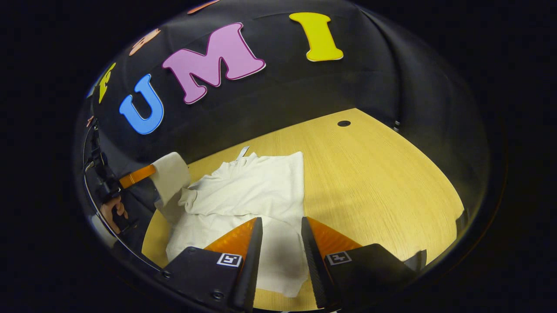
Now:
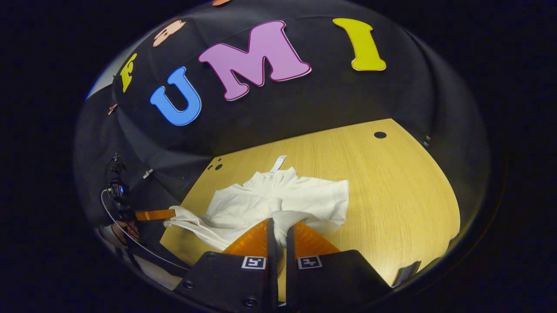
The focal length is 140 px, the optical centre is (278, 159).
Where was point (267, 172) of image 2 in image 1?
[233, 161]
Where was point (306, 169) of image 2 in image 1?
[266, 152]
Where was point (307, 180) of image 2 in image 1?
[266, 159]
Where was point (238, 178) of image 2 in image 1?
[207, 173]
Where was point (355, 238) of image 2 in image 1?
[317, 198]
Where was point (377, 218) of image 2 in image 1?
[336, 177]
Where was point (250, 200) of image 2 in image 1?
[218, 184]
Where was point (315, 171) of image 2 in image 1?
[274, 152]
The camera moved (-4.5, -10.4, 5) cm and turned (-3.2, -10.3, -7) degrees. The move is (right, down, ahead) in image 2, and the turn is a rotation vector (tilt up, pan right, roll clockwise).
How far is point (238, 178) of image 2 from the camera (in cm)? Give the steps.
Match in image 1: (207, 173)
Lens distortion: too large to triangulate
Estimated depth: about 62.5 cm
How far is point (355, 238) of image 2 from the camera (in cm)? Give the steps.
Match in image 1: (317, 198)
Lens distortion: too large to triangulate
Estimated depth: about 23.2 cm
